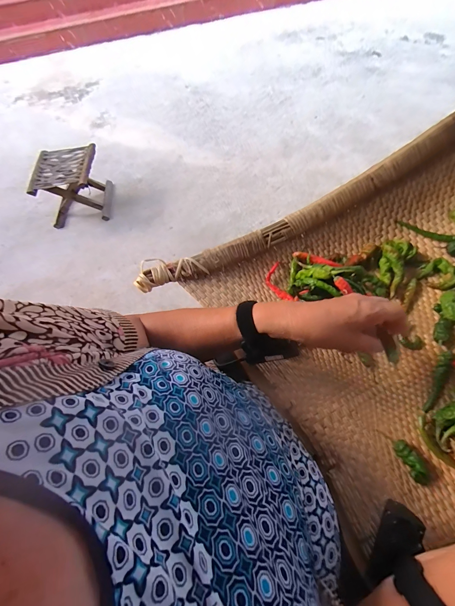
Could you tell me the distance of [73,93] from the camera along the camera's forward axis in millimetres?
1759

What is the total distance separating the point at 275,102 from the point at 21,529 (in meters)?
2.234

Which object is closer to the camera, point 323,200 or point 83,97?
point 323,200

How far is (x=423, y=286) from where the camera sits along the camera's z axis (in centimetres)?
47.4

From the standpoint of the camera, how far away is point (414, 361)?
423mm

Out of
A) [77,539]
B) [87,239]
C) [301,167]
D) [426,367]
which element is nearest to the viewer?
[77,539]

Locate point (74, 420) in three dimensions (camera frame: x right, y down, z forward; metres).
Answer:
(-0.099, 0.076, 0.180)

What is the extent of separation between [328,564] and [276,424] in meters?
0.129

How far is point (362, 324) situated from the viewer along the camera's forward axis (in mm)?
303

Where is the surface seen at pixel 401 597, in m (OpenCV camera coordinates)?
(0.137, 0.232, 0.219)

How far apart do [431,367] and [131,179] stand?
4.706ft

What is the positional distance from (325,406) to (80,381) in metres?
0.316

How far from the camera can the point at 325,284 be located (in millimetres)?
439

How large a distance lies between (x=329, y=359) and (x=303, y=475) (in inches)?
7.34

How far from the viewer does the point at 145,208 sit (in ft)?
4.273

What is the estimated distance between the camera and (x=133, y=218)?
1.277 meters

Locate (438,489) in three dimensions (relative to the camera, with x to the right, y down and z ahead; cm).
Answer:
(25.9, 22.9, 34.2)

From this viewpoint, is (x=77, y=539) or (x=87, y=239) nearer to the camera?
(x=77, y=539)

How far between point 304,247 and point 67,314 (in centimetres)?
40.5

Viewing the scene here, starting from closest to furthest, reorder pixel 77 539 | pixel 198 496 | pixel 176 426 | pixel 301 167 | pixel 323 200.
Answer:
1. pixel 77 539
2. pixel 198 496
3. pixel 176 426
4. pixel 323 200
5. pixel 301 167

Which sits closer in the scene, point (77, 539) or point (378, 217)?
point (77, 539)

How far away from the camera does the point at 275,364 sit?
41.3 cm

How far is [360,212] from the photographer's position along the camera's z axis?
51.2cm
